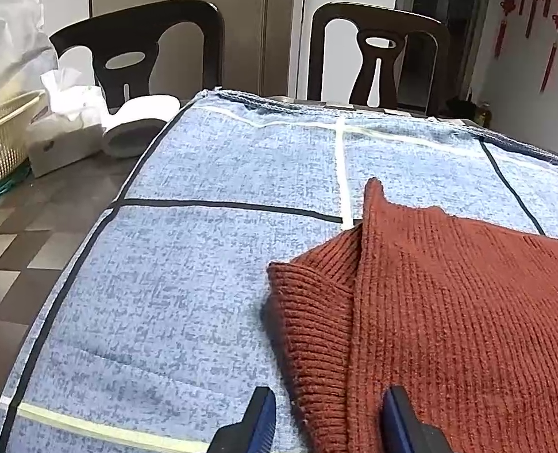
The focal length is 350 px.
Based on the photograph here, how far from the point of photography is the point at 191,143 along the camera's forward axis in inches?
11.97

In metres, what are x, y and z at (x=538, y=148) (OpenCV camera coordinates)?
(0.326, -0.122, 0.366)

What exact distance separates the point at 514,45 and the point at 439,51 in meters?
2.27

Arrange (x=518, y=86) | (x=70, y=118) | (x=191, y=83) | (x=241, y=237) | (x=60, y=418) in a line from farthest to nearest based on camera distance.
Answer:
1. (x=518, y=86)
2. (x=191, y=83)
3. (x=70, y=118)
4. (x=241, y=237)
5. (x=60, y=418)

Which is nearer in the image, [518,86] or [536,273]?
[536,273]

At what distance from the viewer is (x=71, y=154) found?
0.35m

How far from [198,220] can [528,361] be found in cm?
20.1

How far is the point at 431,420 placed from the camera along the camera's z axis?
0.11m

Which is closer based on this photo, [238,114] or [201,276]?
[201,276]

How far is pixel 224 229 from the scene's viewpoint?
8.54 inches

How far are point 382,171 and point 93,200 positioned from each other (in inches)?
9.88

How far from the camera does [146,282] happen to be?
0.590ft

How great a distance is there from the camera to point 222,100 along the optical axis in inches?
14.74

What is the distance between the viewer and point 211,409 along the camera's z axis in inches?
4.87

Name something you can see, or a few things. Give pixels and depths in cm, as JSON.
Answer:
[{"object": "blue checked tablecloth", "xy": [170, 265], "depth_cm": 19.0}, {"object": "rust-red ribbed knit sweater", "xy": [504, 334], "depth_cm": 13.3}]

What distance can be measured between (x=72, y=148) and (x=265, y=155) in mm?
228

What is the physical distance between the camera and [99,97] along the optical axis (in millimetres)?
410

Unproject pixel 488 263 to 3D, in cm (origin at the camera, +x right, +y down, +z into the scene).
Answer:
(12.3, 1.8, 18.3)
